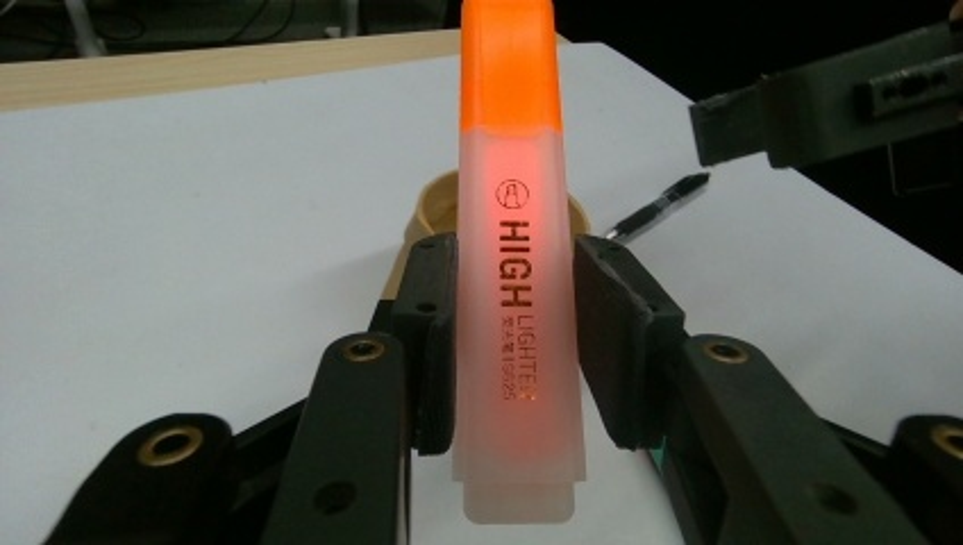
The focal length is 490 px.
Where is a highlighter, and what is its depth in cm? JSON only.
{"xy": [518, 443], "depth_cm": 8.8}
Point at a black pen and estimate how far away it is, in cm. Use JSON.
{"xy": [687, 187], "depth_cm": 38.2}
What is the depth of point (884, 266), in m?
0.392
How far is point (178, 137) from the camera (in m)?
0.310
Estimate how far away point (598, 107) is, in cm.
46.2
